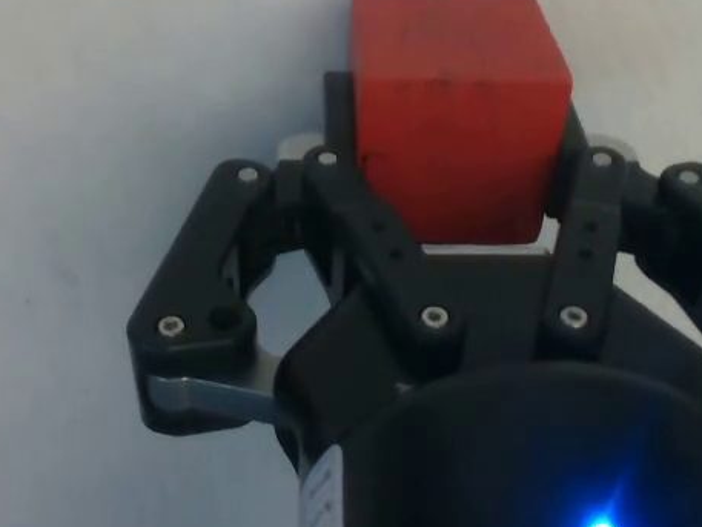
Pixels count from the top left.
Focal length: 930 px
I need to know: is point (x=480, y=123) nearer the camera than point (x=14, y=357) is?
yes

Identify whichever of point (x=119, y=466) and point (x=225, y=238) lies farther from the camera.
point (x=119, y=466)

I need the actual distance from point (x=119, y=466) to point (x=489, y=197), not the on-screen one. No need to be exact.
approx. 9 inches

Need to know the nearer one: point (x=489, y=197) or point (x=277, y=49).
point (x=489, y=197)

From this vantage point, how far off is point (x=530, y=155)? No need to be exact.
approx. 8 inches

